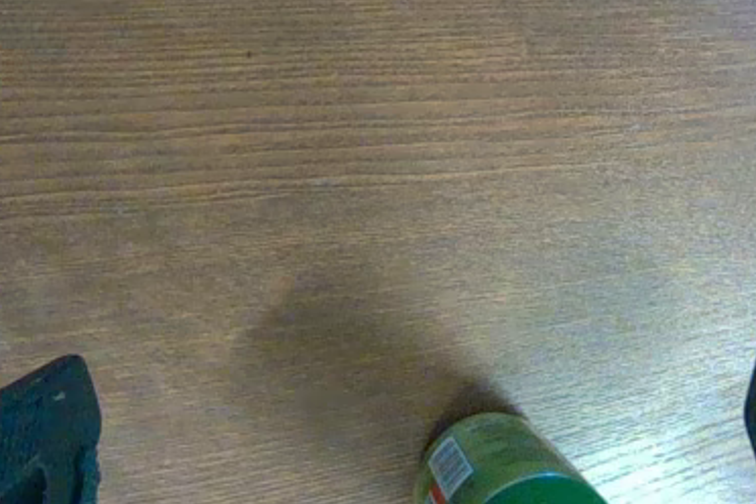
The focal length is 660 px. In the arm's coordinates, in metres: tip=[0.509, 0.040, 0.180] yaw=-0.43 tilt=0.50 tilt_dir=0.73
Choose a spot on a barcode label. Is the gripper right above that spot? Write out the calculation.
Barcode label: pixel (450, 466)
Spot straight below the gripper: (327, 236)
Error right in the picture ~ 0.048 m
Error up in the picture ~ -0.090 m
Picture right, in the arm's axes = (cos(yaw), sin(yaw)) = (cos(-0.43), sin(-0.43)) = (0.909, -0.417)
Picture up, in the arm's axes = (-sin(yaw), cos(yaw)) = (0.417, 0.909)
Move = error right * picture right + error up * picture up = 0.048 * (0.909, -0.417) + (-0.090) * (0.417, 0.909) = (0.006, -0.102) m
New position = tip + move = (0.509, 0.040) + (0.006, -0.102) = (0.515, -0.062) m
Length of the move = sqrt(0.006**2 + (-0.102)**2) = 0.102 m
Lined up (within 0.02 m)? 0.102 >= 0.02, so no
